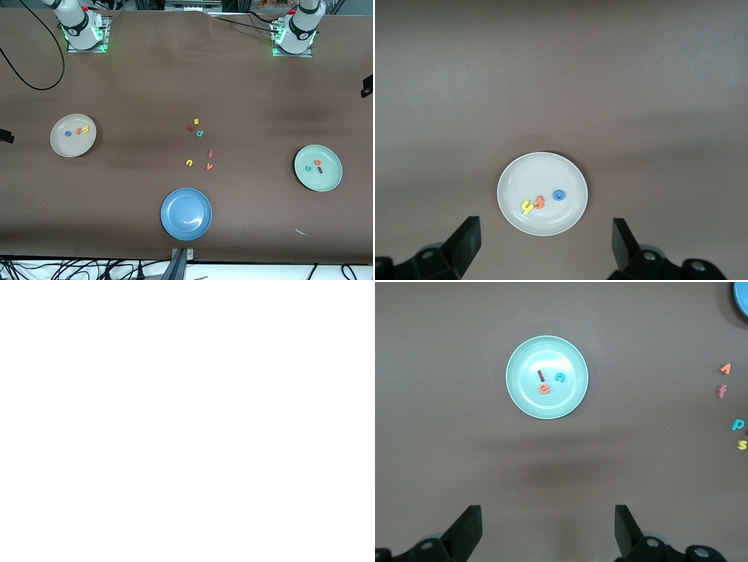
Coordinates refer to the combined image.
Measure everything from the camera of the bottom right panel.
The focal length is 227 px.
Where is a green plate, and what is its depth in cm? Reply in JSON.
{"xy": [532, 357], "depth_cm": 55.2}
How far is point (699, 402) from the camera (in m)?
0.579
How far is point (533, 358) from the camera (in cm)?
55.2
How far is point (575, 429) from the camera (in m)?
0.587
